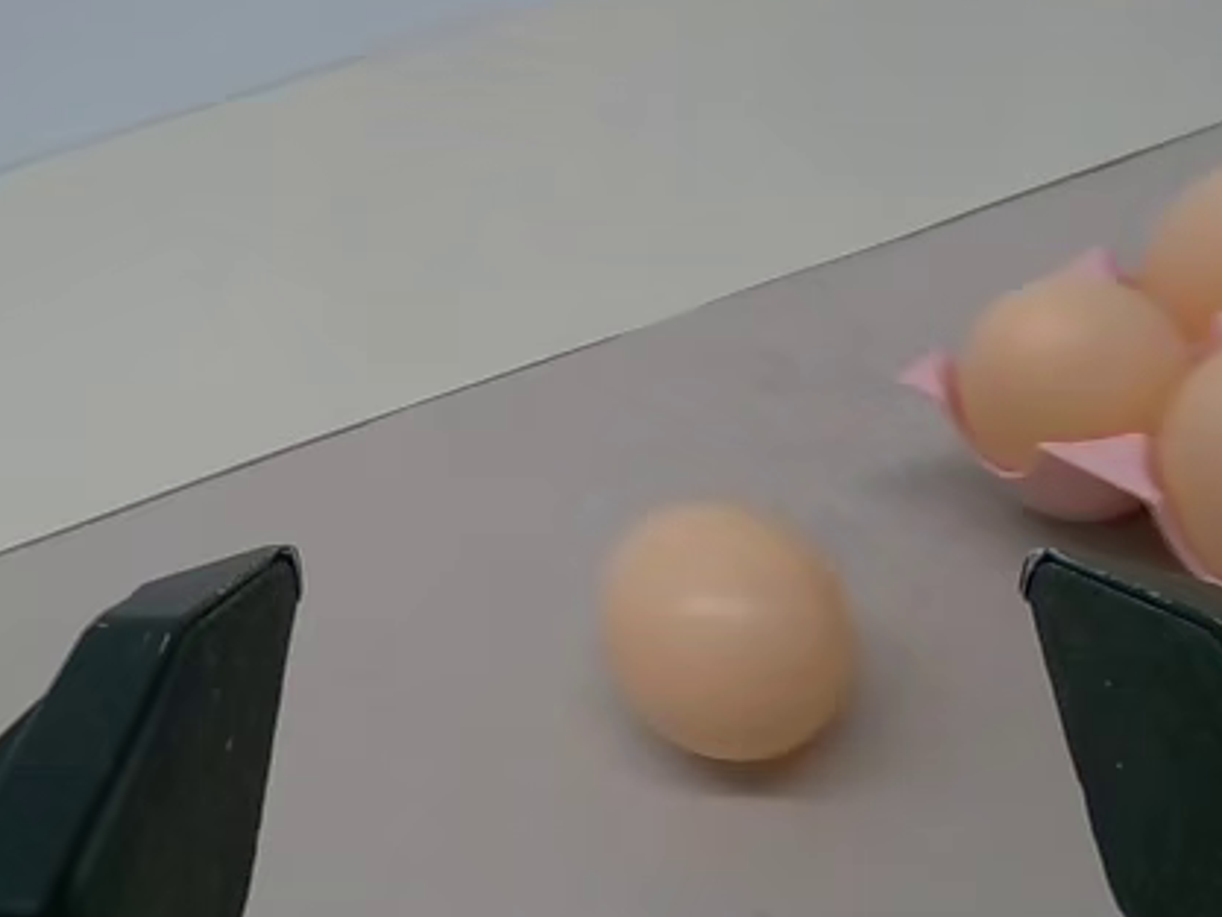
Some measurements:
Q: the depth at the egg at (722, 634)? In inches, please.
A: 6.9 inches.
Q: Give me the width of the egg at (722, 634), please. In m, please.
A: 0.040 meters.
